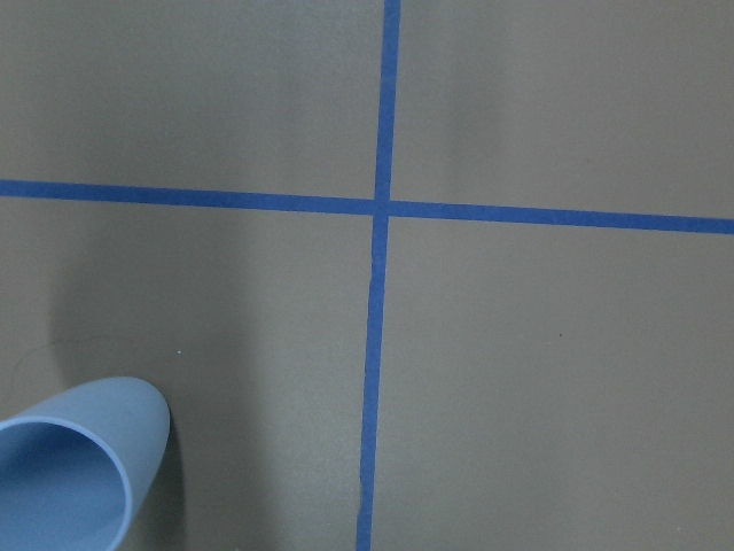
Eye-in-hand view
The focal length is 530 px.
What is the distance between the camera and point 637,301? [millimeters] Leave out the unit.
355
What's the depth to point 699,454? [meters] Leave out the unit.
0.371
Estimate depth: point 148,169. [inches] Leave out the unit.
12.7
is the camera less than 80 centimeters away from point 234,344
Yep.
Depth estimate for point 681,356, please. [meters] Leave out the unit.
0.362
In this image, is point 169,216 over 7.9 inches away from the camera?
Yep.
